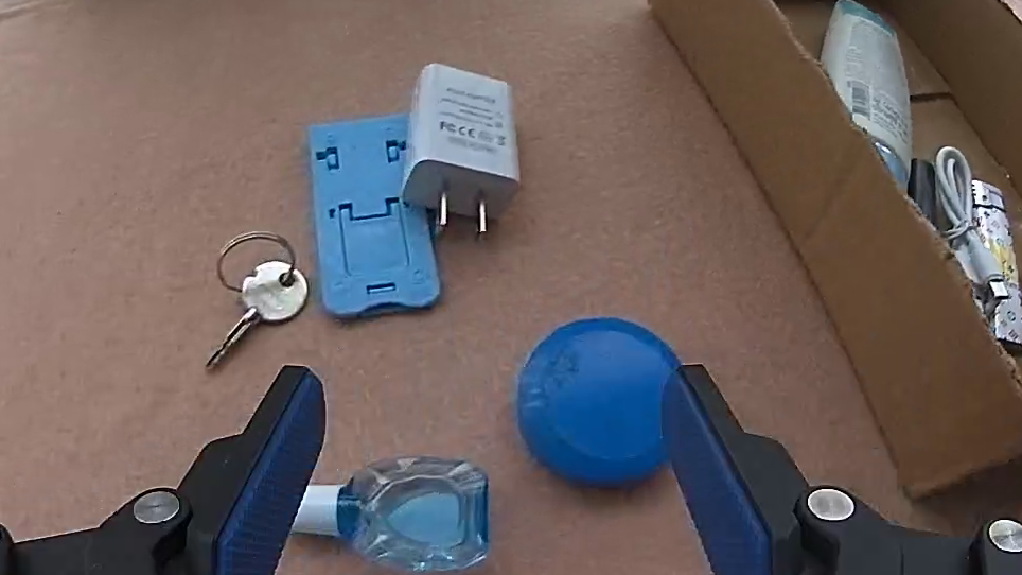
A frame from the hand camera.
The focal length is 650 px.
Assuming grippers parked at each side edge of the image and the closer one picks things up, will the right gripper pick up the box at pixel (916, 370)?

yes

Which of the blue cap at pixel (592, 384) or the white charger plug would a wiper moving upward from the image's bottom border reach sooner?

the blue cap

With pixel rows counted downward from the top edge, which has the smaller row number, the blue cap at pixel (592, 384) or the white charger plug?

the white charger plug

